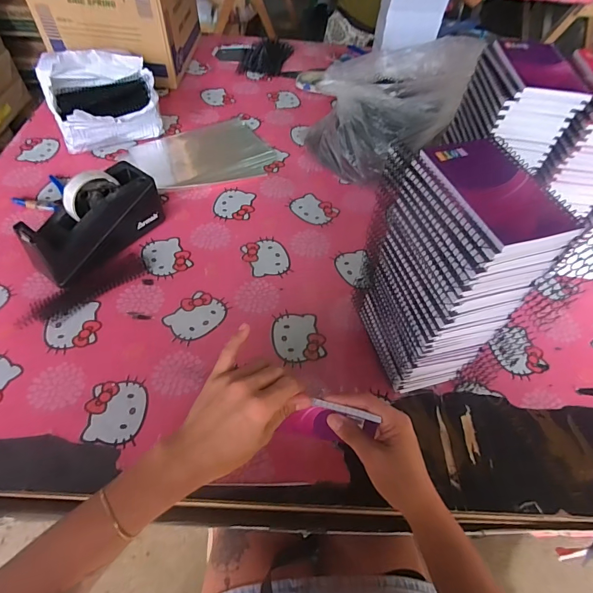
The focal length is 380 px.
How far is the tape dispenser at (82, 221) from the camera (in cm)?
58.4
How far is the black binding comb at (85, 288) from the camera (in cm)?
56.9
